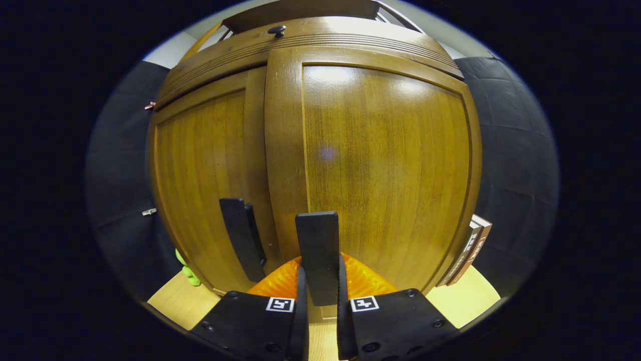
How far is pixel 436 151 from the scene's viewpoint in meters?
0.137

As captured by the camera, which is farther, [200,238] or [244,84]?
[200,238]

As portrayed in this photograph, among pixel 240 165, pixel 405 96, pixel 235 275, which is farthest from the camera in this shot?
pixel 235 275

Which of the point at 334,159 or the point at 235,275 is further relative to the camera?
the point at 235,275

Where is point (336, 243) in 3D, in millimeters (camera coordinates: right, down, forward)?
(11, 48, 107)

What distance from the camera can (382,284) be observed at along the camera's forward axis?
77 mm

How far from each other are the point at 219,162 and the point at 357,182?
0.160 metres

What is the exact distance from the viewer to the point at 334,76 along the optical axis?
11.9 cm

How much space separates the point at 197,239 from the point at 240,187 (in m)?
0.150

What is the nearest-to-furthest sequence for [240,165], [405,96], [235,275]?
[405,96] → [240,165] → [235,275]

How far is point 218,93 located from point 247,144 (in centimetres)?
10.0

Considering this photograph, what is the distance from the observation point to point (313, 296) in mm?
111

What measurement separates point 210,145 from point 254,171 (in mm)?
75

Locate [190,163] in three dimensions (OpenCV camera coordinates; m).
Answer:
(-0.177, -0.032, 0.162)

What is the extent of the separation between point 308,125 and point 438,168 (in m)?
0.146

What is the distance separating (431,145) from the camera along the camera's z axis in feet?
0.446

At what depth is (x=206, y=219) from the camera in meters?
0.178

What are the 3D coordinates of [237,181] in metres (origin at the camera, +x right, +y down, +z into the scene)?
(-0.098, -0.004, 0.169)

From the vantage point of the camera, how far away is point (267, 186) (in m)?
0.165

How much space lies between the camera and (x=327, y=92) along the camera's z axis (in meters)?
0.123

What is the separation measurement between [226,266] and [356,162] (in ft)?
0.888

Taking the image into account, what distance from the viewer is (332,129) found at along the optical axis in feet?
0.446
